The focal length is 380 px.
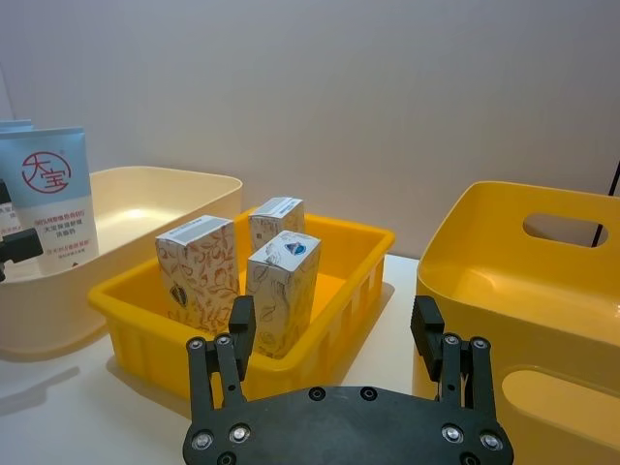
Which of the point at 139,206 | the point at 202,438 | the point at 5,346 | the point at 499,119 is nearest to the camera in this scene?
the point at 202,438

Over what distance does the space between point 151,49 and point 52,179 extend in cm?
30.3

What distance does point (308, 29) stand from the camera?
0.46m

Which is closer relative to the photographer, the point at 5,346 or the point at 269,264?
the point at 269,264

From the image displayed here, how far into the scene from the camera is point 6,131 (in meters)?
0.39

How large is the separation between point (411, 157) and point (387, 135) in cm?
4.0

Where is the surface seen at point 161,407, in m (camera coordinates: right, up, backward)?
(-0.111, -0.129, -0.279)

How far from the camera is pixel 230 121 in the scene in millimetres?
550

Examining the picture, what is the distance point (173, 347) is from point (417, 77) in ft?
1.25

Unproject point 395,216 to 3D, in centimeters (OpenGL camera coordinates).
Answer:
(11.2, 2.1, -50.7)

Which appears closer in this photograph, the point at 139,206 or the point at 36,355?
the point at 36,355

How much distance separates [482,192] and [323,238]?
0.625ft

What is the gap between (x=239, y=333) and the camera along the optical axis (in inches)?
6.13

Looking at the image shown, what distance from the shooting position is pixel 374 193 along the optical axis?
1.664ft

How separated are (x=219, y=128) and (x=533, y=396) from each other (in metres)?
0.50

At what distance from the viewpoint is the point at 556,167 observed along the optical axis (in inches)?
16.36

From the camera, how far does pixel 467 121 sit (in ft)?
1.42

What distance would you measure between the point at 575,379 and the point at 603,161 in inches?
12.42

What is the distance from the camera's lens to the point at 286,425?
108 millimetres

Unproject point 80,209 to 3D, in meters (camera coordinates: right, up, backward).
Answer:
(-0.225, 0.022, -0.368)

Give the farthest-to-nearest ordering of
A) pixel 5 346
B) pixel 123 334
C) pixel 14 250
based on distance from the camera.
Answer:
pixel 5 346, pixel 123 334, pixel 14 250

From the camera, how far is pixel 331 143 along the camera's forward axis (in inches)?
19.86

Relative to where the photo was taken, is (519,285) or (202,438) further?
(519,285)
